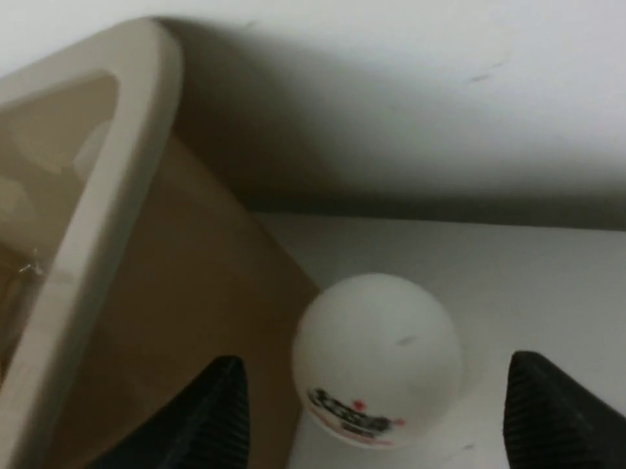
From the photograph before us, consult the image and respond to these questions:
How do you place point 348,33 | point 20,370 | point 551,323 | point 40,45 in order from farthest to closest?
point 40,45 → point 551,323 → point 348,33 → point 20,370

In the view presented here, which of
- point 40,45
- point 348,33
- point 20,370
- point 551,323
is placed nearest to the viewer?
point 20,370

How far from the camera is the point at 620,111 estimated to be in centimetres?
10.5

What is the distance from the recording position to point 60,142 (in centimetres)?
17.7

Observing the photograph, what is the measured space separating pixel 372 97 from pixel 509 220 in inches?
2.37

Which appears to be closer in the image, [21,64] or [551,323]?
[551,323]

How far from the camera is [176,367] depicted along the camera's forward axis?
0.438 feet

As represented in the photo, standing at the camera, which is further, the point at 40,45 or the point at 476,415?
the point at 40,45

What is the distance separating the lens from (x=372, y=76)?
0.124 meters

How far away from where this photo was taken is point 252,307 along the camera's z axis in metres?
0.155

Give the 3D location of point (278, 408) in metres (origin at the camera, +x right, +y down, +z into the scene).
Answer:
(-0.010, 0.049, 0.167)

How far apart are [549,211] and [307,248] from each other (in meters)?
0.086

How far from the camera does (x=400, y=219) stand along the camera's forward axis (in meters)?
0.195

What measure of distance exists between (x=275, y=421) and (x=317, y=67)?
0.318 feet

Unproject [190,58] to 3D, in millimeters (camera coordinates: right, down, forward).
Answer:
(-29, -42, 146)

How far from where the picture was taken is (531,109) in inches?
4.52

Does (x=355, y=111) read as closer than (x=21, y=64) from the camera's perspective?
Yes

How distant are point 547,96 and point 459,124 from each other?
0.024 meters

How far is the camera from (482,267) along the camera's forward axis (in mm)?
157

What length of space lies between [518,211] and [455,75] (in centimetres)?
5.8

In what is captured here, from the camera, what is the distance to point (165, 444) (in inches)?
3.33

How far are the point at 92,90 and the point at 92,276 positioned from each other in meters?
0.066

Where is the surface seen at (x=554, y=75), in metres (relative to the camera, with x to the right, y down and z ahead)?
(0.043, -0.028, 0.103)
